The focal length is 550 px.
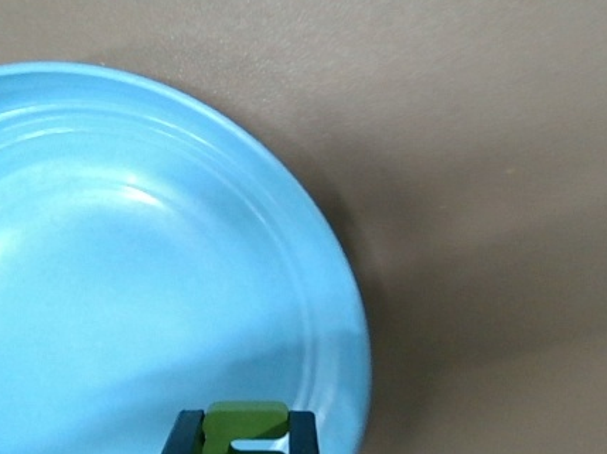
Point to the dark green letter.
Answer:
[220,446]

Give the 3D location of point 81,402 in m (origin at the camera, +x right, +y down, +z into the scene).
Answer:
(-0.084, 0.066, 0.202)

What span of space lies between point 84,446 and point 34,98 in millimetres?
130

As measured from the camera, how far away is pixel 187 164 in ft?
0.588

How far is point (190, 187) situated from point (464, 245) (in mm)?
95

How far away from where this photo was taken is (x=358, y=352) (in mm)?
178

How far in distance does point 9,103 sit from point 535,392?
207 mm

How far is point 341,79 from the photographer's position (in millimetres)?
180

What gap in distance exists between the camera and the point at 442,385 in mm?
199

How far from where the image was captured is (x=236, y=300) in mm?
191

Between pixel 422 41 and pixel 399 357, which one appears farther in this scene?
pixel 399 357

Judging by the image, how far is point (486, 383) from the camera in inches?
7.82

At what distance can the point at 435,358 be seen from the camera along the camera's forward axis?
0.648 ft

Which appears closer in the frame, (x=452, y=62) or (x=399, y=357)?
(x=452, y=62)

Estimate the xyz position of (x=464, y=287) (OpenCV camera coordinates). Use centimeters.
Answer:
(5.6, 2.1, 19.2)

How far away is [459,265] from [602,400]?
0.073 meters

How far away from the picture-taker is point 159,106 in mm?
168
